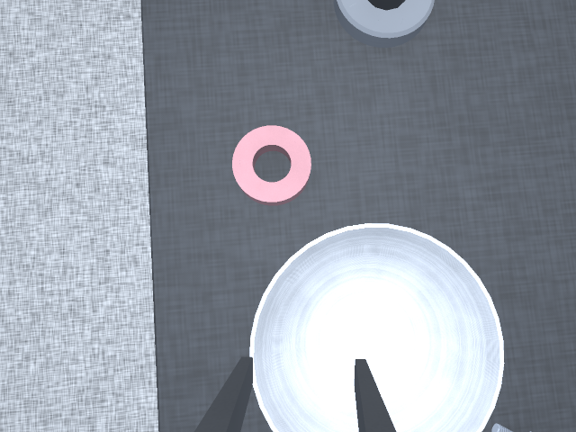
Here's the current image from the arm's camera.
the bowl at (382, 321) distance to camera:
37.0 centimeters
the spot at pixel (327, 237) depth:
32.9 centimeters
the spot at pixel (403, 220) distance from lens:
38.5 centimeters
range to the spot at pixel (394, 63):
40.5 centimeters
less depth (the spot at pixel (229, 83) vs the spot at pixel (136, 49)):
the spot at pixel (229, 83)
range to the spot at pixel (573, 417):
36.1 centimeters
